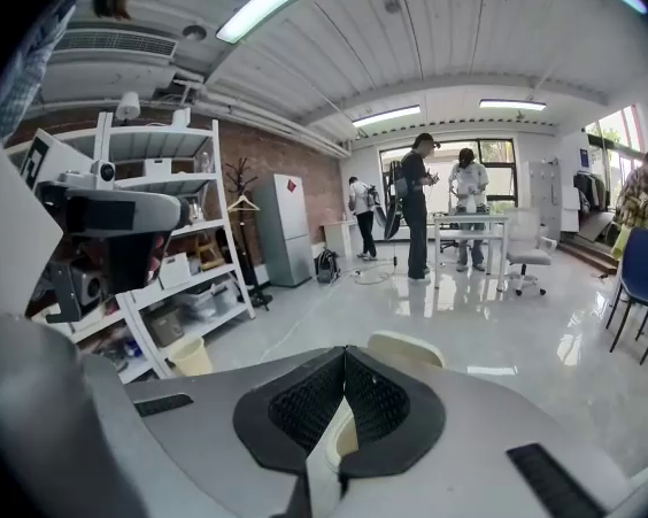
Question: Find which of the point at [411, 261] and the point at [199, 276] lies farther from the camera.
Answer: the point at [411, 261]

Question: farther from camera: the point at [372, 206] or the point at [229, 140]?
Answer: the point at [372, 206]

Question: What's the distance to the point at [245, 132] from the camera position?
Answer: 2.22 m

